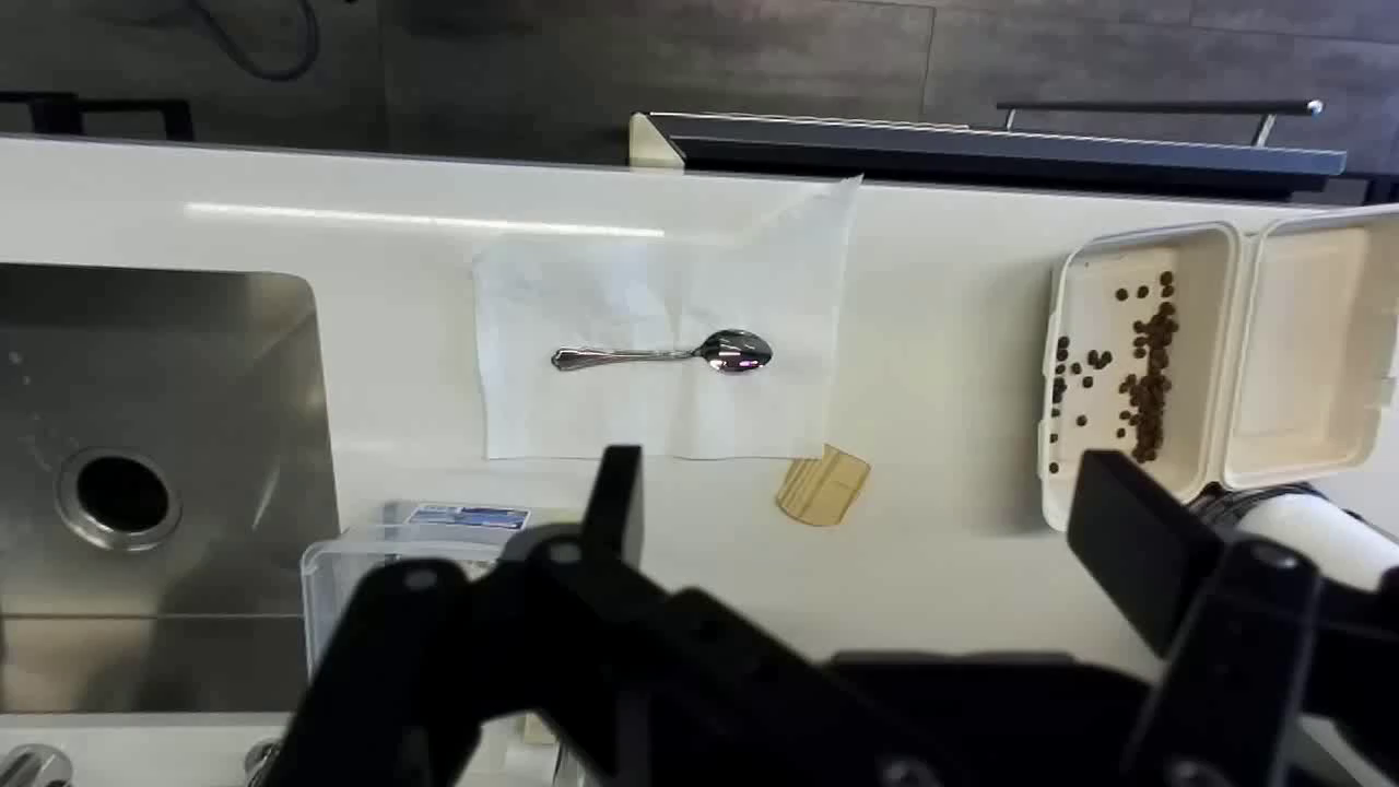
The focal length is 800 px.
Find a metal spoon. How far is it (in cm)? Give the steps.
Location: (728, 350)
Opposite edges: (554, 351), (773, 351)
Apparent size = 773 - 554 = 219 px
Actual size: about 17.0 cm
Depth = focal length * actual size / apparent size = 800 * 17.0 / 219 = 62.1 cm
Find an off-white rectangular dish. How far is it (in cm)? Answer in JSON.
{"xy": [1195, 339], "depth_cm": 63.5}
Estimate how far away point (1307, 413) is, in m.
0.682
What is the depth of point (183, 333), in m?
0.598
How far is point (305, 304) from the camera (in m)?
0.596
